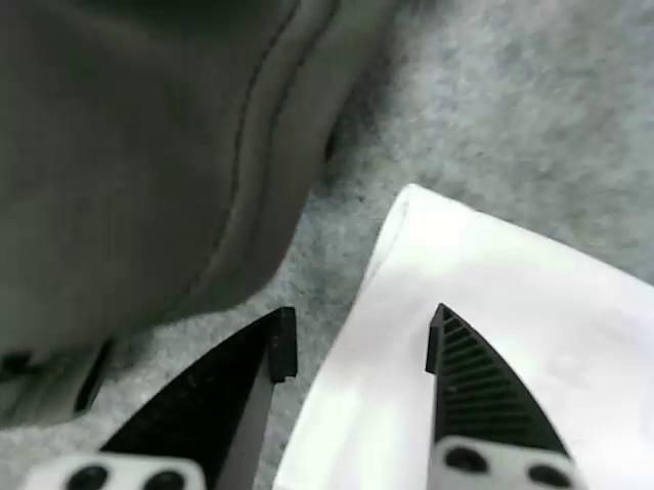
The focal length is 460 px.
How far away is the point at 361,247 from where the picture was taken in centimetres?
13.4

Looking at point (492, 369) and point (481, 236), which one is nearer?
point (492, 369)

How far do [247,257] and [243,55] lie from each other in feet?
0.11

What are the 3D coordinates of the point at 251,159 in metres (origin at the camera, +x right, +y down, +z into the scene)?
(-0.012, -0.014, 0.073)

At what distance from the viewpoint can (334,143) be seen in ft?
0.41

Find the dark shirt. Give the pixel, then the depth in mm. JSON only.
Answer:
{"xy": [133, 153], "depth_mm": 56}

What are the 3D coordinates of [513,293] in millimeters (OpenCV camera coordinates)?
(53, 14, 134)

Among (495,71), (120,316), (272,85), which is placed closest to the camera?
(120,316)

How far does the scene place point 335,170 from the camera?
0.420ft

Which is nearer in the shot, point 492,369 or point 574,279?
point 492,369

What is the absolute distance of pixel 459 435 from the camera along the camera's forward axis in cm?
8.2

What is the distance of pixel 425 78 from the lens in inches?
4.87

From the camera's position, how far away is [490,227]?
135 millimetres

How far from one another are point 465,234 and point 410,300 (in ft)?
0.08

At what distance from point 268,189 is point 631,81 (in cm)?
11.4

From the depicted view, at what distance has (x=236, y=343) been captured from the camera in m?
0.11

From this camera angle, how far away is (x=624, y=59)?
12.8 centimetres

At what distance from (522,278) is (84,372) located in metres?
0.12
